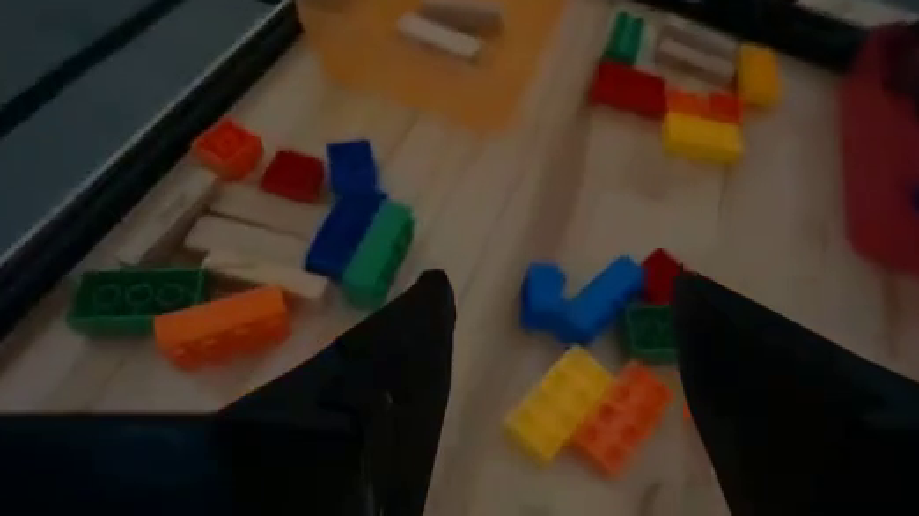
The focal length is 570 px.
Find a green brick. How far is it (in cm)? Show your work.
Location: (124, 296)
Opposite edges: (137, 270), (137, 333)
Size in the image = 333 - 270 = 63 px
True size ≈ 3.6 cm
Distance = focal length × true size / size in the image = 570 × 3.6 / 63 = 32.6 cm
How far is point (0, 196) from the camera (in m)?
1.26
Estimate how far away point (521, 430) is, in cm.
31.3
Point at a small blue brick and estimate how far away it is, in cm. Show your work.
Location: (590, 312)
Opposite edges: (563, 343), (635, 263)
Size in the image = √((635 - 563)² + (343 - 263)²) = 108 px
True size ≈ 7.0 cm
Distance = focal length × true size / size in the image = 570 × 7.0 / 108 = 36.9 cm
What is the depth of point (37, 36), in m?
1.56
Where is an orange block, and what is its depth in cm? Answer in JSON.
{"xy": [235, 324], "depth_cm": 30.8}
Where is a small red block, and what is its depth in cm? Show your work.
Location: (296, 173)
Opposite edges: (268, 168), (322, 184)
Size in the image = √((322 - 268)² + (184 - 168)²) = 56 px
True size ≈ 3.7 cm
Distance = focal length × true size / size in the image = 570 × 3.7 / 56 = 37.7 cm
